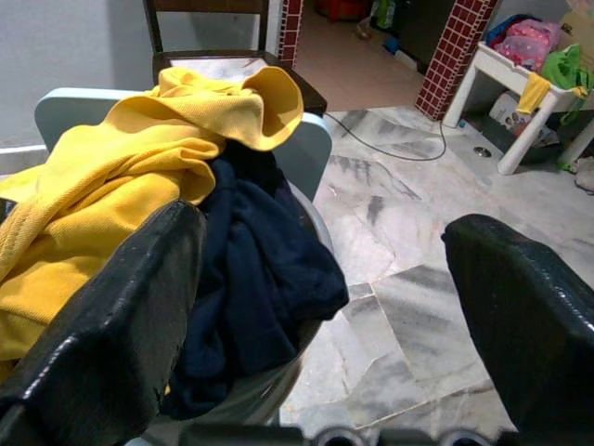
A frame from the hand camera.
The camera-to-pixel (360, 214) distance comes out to 126.6 cm.
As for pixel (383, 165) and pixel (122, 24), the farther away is pixel (383, 165).
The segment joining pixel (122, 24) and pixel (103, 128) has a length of 99.3 cm.
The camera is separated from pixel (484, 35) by 157.3 cm.
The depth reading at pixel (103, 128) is 28.4 cm.
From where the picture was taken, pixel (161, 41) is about 104.1 cm away.
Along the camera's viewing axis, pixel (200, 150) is 28.1 cm out.
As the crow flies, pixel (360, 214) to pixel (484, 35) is 100.3 cm.
